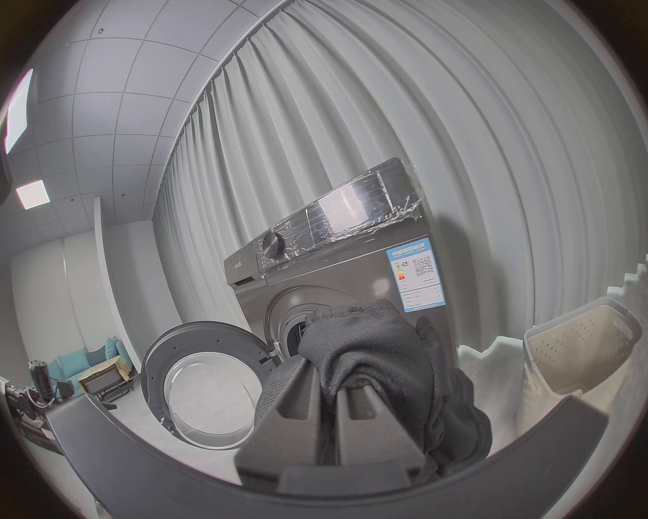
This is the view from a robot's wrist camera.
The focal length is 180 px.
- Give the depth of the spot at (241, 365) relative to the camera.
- It's about 17.3 inches away.
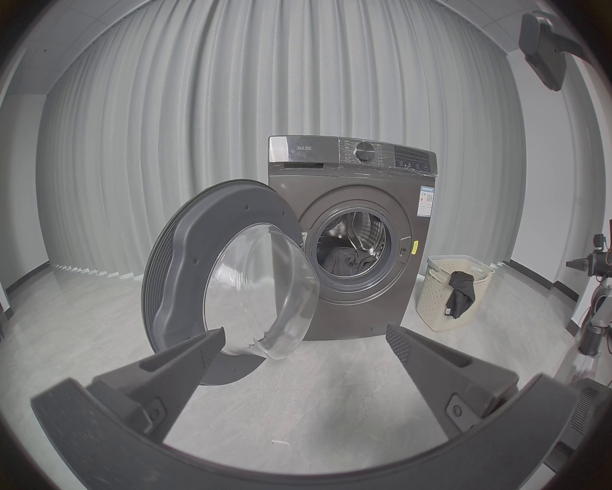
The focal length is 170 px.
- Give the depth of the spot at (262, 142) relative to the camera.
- It's about 35.9 inches away.
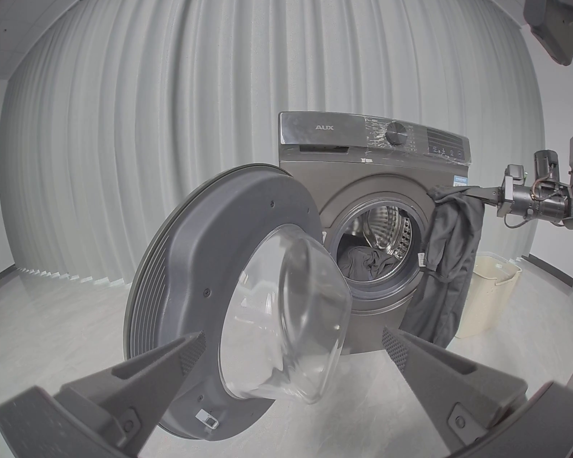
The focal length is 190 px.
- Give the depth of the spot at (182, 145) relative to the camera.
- It's about 35.4 inches away.
